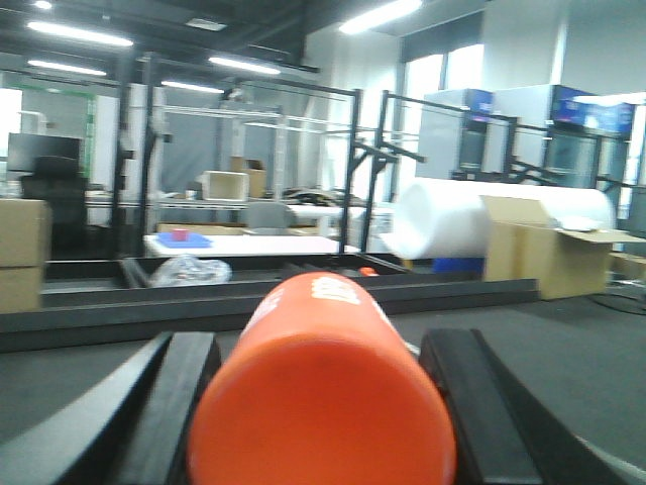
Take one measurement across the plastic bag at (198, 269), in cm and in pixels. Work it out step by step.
True size: about 25.6 cm
Endpoints: (155, 272), (230, 268)
Size in pixels = sqrt((230 - 155)^2 + (272 - 268)^2) = 75 px
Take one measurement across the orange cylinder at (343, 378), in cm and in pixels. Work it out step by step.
True size: about 3.7 cm
Endpoints: (214, 378), (428, 378)
Size in pixels = 428 - 214 = 214 px
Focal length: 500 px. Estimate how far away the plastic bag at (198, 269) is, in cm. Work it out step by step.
Distance = focal length * true size / size in pixels = 500 * 25.6 / 75 = 170.7 cm
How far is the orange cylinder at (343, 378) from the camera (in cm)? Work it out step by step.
Distance = focal length * true size / size in pixels = 500 * 3.7 / 214 = 8.6 cm
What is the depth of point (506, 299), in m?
1.599
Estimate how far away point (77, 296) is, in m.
1.196
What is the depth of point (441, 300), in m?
1.438
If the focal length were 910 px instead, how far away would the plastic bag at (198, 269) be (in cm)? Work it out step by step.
Distance = focal length * true size / size in pixels = 910 * 25.6 / 75 = 310.6 cm
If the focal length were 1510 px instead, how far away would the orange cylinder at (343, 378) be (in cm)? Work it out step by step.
Distance = focal length * true size / size in pixels = 1510 * 3.7 / 214 = 26.1 cm
